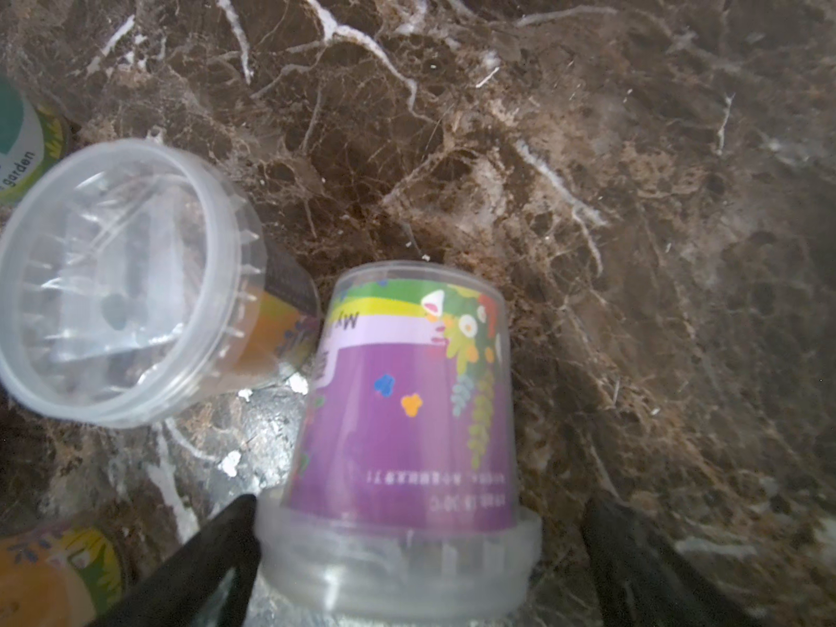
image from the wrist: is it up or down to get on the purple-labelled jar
Up.

